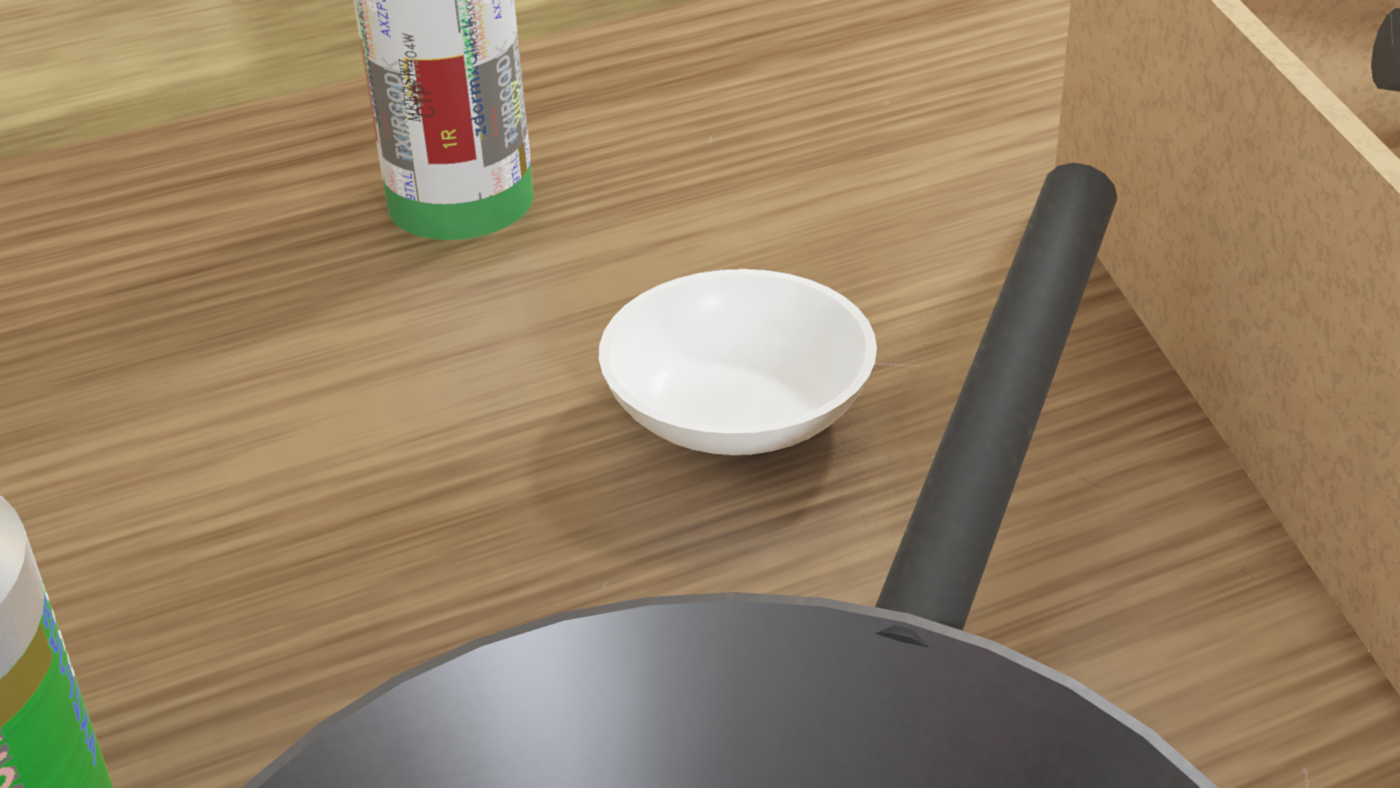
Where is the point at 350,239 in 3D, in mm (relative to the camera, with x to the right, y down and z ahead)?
(-124, -55, 657)

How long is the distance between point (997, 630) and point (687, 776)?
99 millimetres

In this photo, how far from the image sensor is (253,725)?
475mm

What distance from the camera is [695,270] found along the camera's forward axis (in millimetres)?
634

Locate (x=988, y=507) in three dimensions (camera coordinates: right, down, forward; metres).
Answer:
(0.071, 0.028, 0.458)

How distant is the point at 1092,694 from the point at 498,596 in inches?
6.80

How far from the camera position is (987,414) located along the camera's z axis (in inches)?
18.66

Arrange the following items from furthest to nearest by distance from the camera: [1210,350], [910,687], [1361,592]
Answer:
[1210,350] → [1361,592] → [910,687]

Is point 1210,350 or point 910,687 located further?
point 1210,350

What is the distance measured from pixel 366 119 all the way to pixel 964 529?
36.5 cm

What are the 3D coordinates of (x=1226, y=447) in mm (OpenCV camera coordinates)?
(156, 16, 549)

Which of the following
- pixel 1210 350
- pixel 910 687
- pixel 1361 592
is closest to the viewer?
pixel 910 687

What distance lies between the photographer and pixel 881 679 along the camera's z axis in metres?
0.435

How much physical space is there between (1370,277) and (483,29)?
29.9 centimetres

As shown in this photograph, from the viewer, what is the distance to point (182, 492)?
0.549 m

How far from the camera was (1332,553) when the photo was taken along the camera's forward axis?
494mm

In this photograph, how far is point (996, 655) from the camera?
16.68 inches

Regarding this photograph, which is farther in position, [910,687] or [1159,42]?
[1159,42]

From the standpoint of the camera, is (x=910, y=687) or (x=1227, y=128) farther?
(x=1227, y=128)

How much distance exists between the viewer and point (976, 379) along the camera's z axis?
1.591 feet

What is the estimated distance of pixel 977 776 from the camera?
427 mm

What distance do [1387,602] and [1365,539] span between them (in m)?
0.017

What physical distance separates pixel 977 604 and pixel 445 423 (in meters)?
0.175
